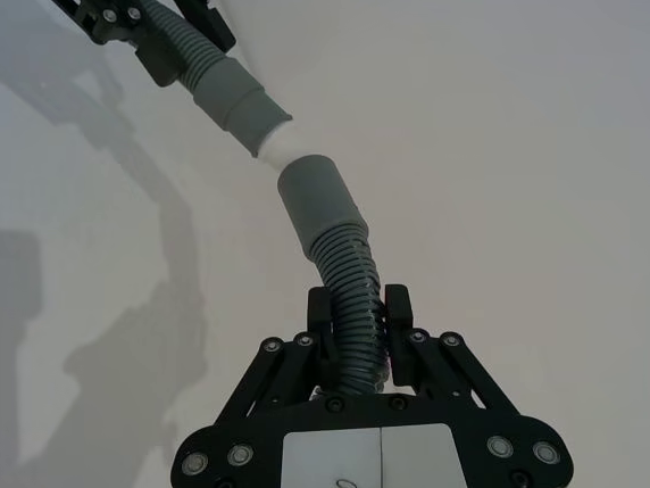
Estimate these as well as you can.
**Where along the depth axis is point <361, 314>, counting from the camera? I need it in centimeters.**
Estimated at 16.7 centimeters.

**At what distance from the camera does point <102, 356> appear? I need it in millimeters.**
240 millimeters, roughly.

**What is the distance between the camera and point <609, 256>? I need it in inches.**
About 15.4 inches from the camera.

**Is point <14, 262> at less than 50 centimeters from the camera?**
yes

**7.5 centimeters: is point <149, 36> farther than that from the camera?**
yes

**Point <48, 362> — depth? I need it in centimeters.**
22.1 centimeters.

